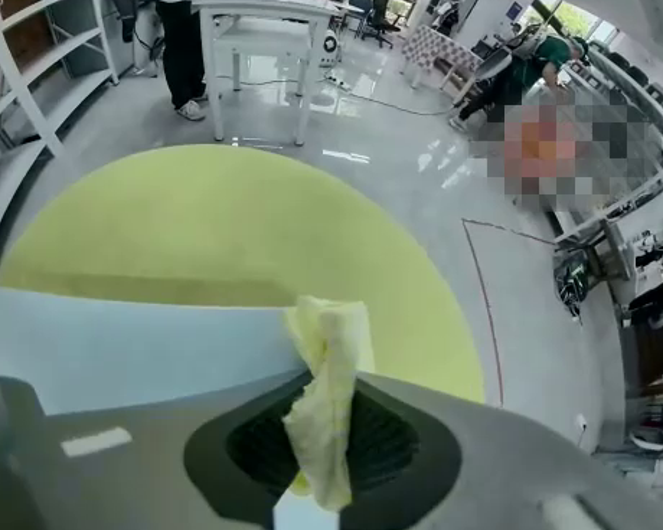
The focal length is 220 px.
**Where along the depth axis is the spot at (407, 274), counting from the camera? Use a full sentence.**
The camera is separated from the spot at (407, 274) by 22.3 cm.

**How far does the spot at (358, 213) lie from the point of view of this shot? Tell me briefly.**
The spot at (358, 213) sits 23.5 cm from the camera.

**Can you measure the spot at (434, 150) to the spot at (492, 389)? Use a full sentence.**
The segment joining the spot at (434, 150) and the spot at (492, 389) has a length of 184.5 cm.

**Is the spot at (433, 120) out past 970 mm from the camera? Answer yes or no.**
Yes.

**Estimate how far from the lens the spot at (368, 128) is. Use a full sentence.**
Measured from the camera, the spot at (368, 128) is 153.5 cm away.

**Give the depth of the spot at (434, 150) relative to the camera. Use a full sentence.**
The estimated depth of the spot at (434, 150) from the camera is 167.0 cm.

